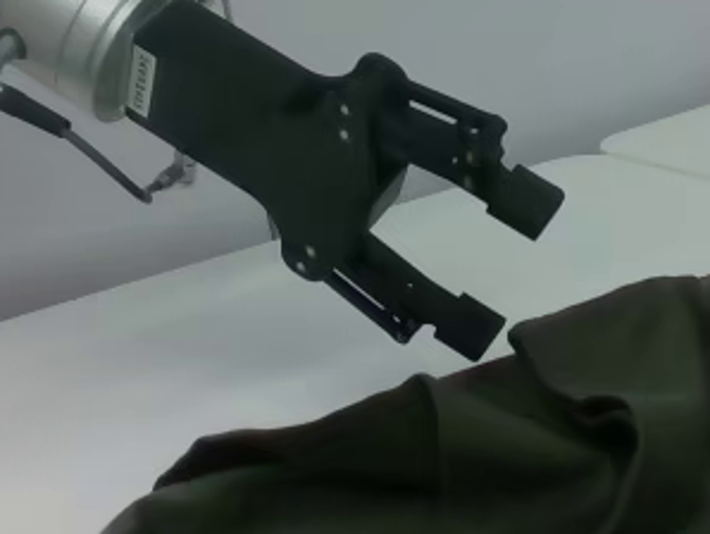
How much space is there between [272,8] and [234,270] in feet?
0.544

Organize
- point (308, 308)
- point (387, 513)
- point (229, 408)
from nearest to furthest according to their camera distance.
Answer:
point (387, 513)
point (229, 408)
point (308, 308)

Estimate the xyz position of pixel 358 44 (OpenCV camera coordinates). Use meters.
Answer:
(0.002, -0.138, 0.886)

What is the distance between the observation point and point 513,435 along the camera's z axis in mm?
510

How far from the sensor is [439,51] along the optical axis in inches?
35.78

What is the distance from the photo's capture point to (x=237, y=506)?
0.506 m

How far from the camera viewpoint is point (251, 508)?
505 mm

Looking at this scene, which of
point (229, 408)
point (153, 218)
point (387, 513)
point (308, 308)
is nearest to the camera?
point (387, 513)

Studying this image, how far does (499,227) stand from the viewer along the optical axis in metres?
0.792

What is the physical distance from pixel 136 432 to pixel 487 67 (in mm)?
410

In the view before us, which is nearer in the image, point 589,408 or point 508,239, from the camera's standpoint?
point 589,408

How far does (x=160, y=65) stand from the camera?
20.23 inches

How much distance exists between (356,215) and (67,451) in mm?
181

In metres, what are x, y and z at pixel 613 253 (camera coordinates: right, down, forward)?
(0.128, -0.006, 0.714)

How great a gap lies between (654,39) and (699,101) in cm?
5.9

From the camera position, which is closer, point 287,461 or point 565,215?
point 287,461

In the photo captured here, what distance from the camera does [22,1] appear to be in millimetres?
512

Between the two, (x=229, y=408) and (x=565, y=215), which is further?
(x=565, y=215)

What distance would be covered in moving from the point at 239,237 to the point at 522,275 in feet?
0.774

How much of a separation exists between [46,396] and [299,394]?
0.129m

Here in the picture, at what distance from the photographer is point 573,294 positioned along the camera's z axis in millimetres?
669

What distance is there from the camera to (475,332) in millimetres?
545

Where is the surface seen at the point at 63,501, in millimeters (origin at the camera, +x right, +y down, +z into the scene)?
(-110, 88, 562)
